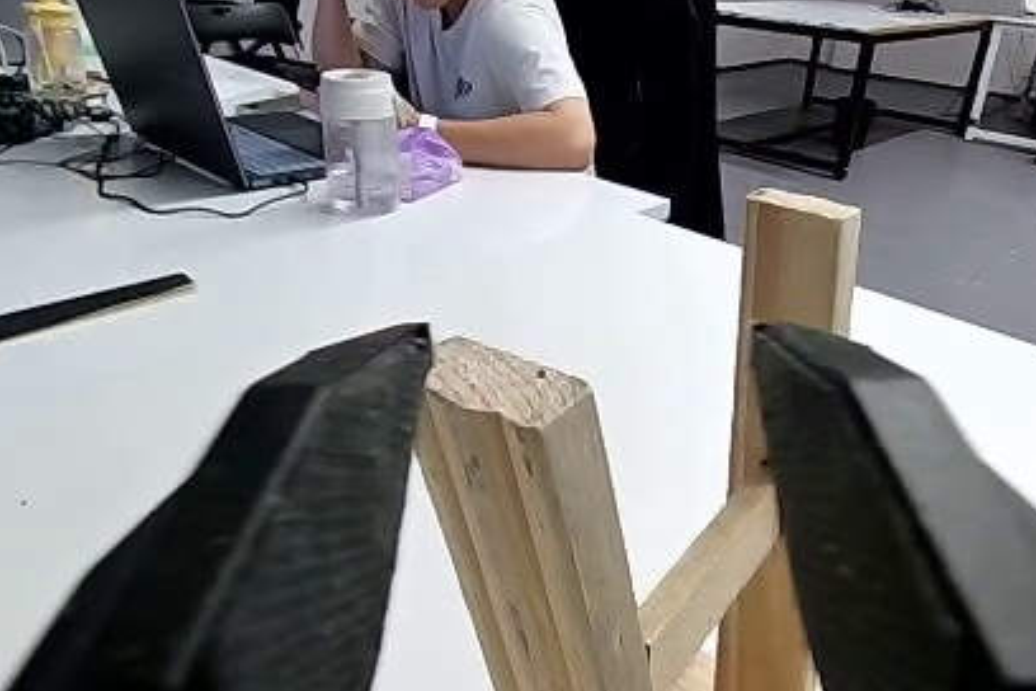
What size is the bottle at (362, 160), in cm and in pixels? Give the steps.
Physical size ≈ 15.3 cm
Edge pixels: (354, 71), (367, 212)
Size in the image = √((367 − 354)² + (212 − 71)²) = 142 px
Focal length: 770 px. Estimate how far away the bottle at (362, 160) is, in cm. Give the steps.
Depth = focal length × physical size / size in the image = 770 × 15.3 / 142 = 83.0 cm
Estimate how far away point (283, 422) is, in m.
0.07
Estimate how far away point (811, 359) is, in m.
0.08
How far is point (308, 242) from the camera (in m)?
0.80
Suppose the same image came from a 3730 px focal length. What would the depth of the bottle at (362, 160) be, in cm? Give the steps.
Depth = focal length × physical size / size in the image = 3730 × 15.3 / 142 = 401.9 cm
